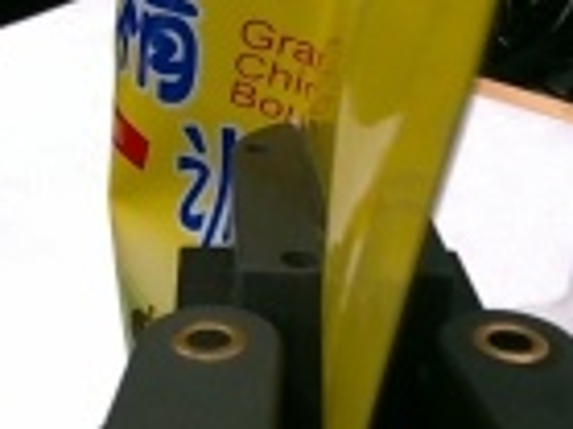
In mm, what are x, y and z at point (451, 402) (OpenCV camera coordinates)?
(13, 15, 73)

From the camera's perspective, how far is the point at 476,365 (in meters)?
0.072

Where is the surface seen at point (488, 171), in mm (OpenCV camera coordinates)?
(109, -24, 495)

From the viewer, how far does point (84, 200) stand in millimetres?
492

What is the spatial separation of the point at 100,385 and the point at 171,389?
0.316 m

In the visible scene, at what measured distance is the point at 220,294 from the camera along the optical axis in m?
0.094

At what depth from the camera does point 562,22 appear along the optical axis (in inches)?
75.15

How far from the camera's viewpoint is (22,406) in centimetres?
36.2

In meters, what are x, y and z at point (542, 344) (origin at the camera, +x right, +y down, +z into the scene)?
(0.021, 0.011, 0.075)

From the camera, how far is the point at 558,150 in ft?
1.680

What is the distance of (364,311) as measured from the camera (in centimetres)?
7.4

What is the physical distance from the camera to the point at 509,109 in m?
0.556

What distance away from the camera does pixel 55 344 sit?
39.3 cm
